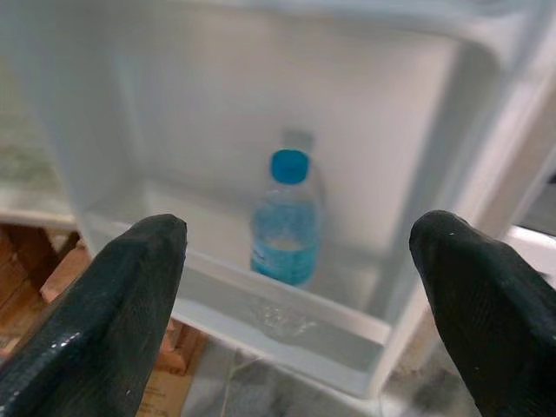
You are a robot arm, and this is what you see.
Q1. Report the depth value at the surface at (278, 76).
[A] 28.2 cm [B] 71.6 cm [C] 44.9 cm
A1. [A]

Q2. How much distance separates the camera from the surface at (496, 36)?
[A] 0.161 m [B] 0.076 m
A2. [A]

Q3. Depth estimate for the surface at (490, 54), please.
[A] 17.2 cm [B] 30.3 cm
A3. [A]

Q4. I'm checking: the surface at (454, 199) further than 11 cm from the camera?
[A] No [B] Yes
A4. [B]

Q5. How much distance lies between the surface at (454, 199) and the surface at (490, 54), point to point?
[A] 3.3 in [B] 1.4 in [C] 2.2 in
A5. [A]

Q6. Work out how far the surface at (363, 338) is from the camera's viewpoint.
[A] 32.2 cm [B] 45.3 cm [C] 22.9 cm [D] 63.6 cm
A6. [A]

